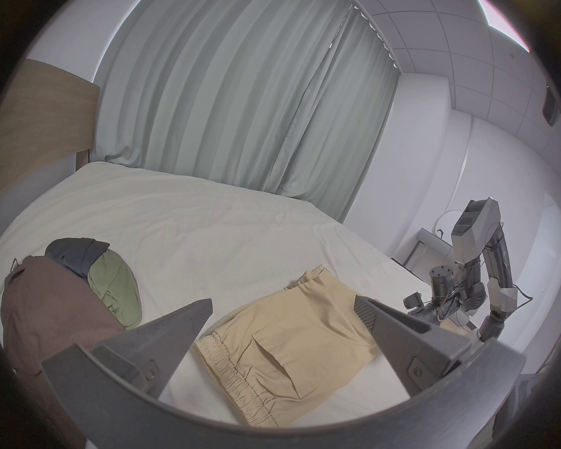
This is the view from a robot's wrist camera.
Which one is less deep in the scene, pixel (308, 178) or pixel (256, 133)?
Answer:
pixel (256, 133)
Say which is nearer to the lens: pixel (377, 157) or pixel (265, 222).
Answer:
pixel (265, 222)
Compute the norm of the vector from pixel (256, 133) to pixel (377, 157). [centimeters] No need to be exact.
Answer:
170
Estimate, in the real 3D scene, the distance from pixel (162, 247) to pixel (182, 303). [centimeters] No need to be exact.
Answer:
17
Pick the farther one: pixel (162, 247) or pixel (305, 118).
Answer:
pixel (305, 118)
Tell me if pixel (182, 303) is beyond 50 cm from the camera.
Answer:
no
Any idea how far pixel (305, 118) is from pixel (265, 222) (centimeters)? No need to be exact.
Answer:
101
